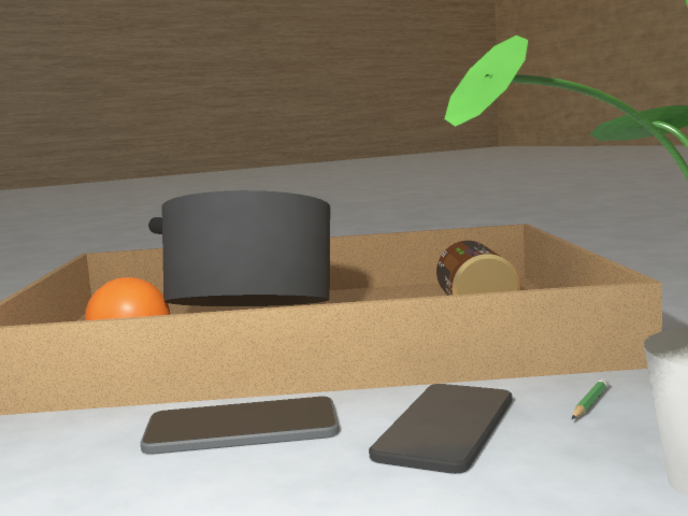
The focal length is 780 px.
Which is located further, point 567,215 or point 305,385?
point 567,215

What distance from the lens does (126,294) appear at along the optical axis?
2.441 ft

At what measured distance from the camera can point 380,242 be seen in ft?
3.416

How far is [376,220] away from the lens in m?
1.770

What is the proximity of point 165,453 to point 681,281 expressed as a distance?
0.719 m

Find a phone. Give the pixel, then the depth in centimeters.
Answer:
(240, 425), 57.7 centimeters

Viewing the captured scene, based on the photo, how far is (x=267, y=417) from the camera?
588 millimetres

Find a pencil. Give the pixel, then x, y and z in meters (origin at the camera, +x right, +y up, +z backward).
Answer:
(590, 398), at (0.188, -0.107, -0.592)

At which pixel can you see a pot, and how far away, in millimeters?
[245, 248], 700 millimeters

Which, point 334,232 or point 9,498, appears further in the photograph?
point 334,232

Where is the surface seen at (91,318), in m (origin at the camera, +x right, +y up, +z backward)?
(-0.243, -0.059, -0.744)

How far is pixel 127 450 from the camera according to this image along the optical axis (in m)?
0.562

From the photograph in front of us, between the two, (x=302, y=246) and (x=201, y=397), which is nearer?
(x=201, y=397)

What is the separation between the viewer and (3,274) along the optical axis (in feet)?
4.427

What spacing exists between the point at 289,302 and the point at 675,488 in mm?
440

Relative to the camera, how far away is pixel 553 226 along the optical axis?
152.6cm

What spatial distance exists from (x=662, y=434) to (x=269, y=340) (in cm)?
31.8

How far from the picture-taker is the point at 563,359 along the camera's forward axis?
0.669 m

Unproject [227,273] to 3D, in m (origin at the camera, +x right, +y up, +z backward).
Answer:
(-0.105, -0.014, -0.697)

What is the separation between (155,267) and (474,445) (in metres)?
0.625
